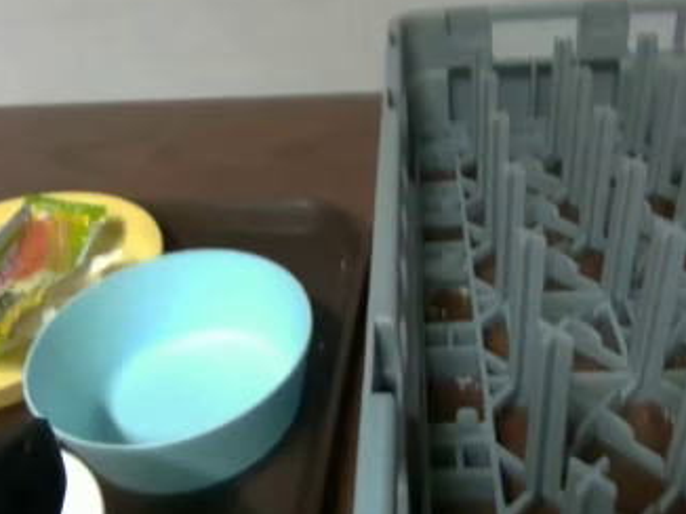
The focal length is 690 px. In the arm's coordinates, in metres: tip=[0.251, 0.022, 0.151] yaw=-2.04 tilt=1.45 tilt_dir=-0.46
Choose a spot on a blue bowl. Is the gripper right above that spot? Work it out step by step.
Blue bowl: at (173, 367)
Going straight down, the gripper lands: below the image
Offset right in the image: about -0.116 m
Offset up in the image: about 0.180 m
Image right, in the arm's axes = (cos(yaw), sin(yaw)) = (cos(-2.04), sin(-2.04)) = (-0.452, -0.892)
Image up, in the arm's axes = (-sin(yaw), cos(yaw)) = (0.892, -0.452)
Move = offset right * image right + offset up * image up = -0.116 * (-0.452, -0.892) + 0.180 * (0.892, -0.452) = (0.213, 0.022) m
Goal = tip + move = (0.251, 0.022) + (0.213, 0.022) = (0.464, 0.044) m
Length of the move = sqrt(0.213^2 + 0.022^2) = 0.214 m
Lined up (within 0.02 m)? 0.214 >= 0.02, so no
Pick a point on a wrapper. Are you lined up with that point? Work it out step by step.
Wrapper: at (3, 281)
Going straight down, the gripper lands: below the image
Offset right in the image: about -0.211 m
Offset up in the image: about 0.221 m
Image right, in the arm's axes = (cos(yaw), sin(yaw)) = (cos(-2.04), sin(-2.04)) = (-0.452, -0.892)
Image up, in the arm's axes = (-sin(yaw), cos(yaw)) = (0.892, -0.452)
Move = offset right * image right + offset up * image up = -0.211 * (-0.452, -0.892) + 0.221 * (0.892, -0.452) = (0.293, 0.088) m
Goal = tip + move = (0.251, 0.022) + (0.293, 0.088) = (0.544, 0.110) m
Length of the move = sqrt(0.293^2 + 0.088^2) = 0.306 m
Lined up (within 0.02 m)? 0.306 >= 0.02, so no
